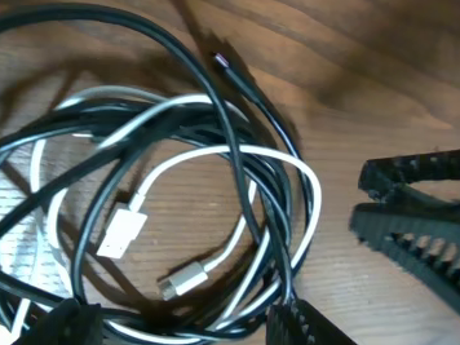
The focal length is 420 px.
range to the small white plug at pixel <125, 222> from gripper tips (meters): 0.10
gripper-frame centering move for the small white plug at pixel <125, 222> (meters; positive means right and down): [-0.03, 0.03]
